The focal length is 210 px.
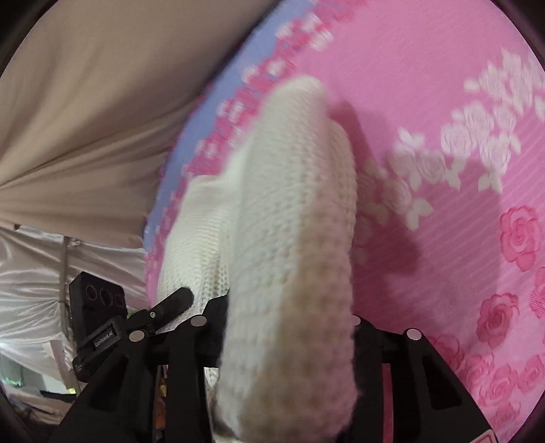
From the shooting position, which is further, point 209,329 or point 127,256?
point 127,256

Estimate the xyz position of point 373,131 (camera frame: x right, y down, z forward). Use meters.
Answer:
(0.077, -0.073, 0.136)

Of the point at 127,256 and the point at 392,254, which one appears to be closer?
the point at 392,254

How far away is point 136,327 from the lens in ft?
0.424

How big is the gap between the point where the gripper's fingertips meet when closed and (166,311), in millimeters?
94

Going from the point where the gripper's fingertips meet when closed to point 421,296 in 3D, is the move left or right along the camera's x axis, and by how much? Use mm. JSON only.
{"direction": "right", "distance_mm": 91}

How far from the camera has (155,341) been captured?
0.065 m

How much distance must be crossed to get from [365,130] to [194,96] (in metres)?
0.537

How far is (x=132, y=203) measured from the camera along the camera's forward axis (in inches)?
29.93

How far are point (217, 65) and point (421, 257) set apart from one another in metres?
0.560

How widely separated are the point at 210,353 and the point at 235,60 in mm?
486

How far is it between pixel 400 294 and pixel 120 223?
104.2 centimetres

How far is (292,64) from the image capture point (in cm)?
21.0

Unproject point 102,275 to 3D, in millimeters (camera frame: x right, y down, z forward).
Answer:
(-749, 214, 668)

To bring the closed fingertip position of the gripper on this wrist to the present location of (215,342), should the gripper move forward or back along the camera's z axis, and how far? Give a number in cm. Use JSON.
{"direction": "back", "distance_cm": 6.0}

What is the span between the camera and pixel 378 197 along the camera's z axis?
0.435 feet

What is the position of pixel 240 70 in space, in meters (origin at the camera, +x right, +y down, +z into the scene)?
(-0.063, -0.299, 0.313)

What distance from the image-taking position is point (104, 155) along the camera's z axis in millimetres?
485

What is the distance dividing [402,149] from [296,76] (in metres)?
0.167

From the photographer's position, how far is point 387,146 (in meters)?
0.128

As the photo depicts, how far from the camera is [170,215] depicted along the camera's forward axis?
521 mm

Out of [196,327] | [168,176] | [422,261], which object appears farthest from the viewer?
[168,176]

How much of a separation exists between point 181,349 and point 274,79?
1.005ft

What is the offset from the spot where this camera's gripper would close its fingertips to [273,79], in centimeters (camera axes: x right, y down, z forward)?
(-0.1, -24.0, 10.9)

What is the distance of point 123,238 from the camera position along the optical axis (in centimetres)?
78.8

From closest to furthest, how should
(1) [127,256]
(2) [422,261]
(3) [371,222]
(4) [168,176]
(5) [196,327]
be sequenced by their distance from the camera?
1. (5) [196,327]
2. (2) [422,261]
3. (3) [371,222]
4. (4) [168,176]
5. (1) [127,256]

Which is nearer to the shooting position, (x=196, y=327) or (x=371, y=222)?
(x=196, y=327)
